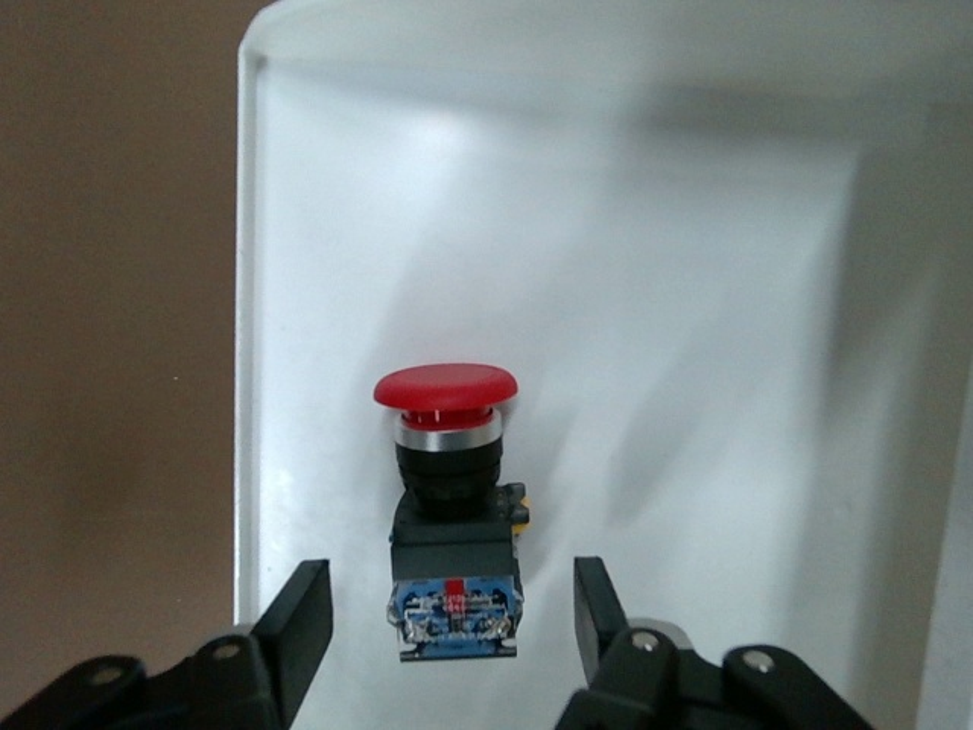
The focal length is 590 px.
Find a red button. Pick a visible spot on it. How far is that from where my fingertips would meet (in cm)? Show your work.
Where the fingertips would meet: pixel (451, 581), depth ~ 16.4 cm
Red button: pixel (441, 396), depth ~ 16.0 cm
Forward = object depth - fingertip depth = 16.0 - 16.4 = -0.4 cm
Right of the fingertips ~ -0.2 cm
Down from the fingertips ~ -5.2 cm
Total distance = sqrt(forward**2 + right**2 + down**2) = sqrt((-0.4)**2 + (-0.2)**2 + (-5.2)**2) = 5.2 cm
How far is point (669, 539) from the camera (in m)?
0.207
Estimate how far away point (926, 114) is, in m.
0.186
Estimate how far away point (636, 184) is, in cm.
19.2
